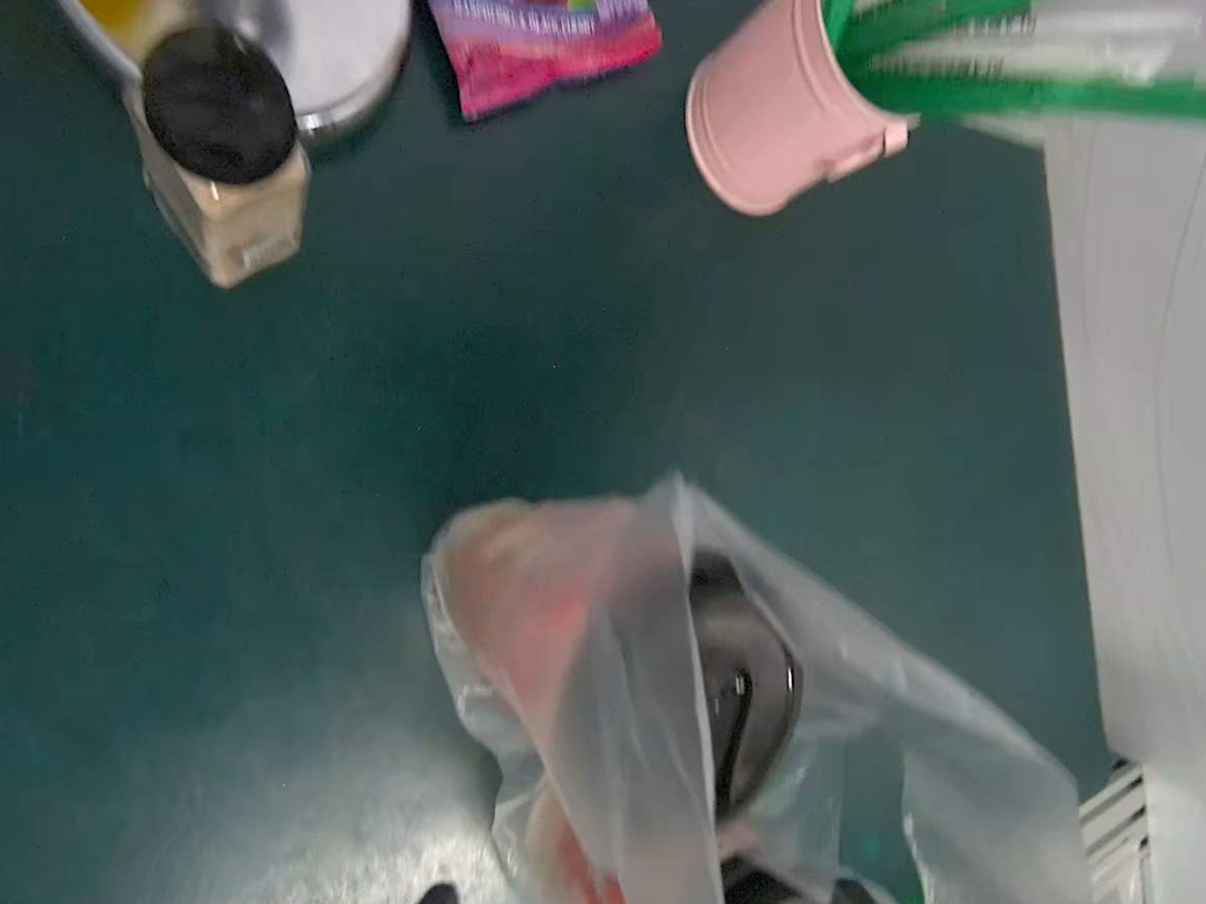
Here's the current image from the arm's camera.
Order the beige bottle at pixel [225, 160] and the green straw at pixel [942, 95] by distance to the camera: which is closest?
beige bottle

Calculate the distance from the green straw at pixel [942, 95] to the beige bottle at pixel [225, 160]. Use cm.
29.1

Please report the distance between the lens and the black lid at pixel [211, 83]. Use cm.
21.0

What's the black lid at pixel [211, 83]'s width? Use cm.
4.2

